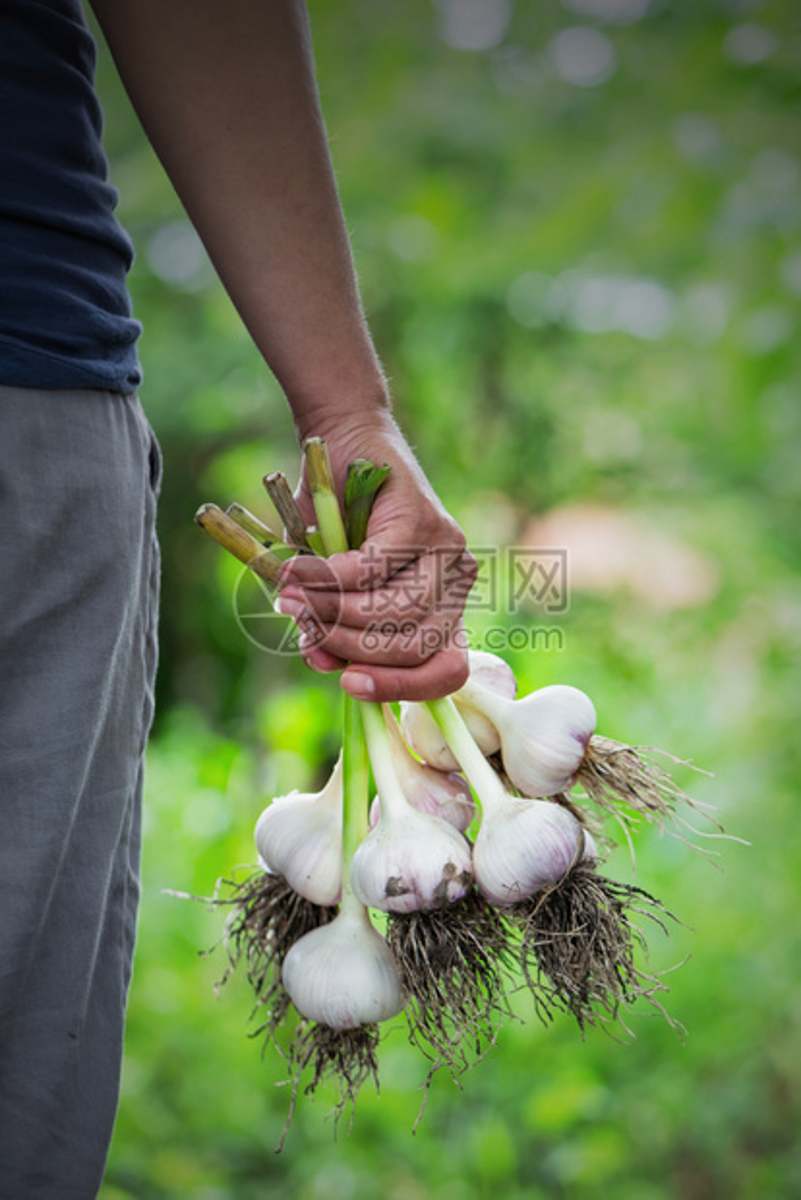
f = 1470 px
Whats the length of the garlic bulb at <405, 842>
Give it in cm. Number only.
7.0
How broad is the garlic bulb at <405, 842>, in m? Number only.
0.036
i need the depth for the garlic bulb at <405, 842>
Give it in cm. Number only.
48.7
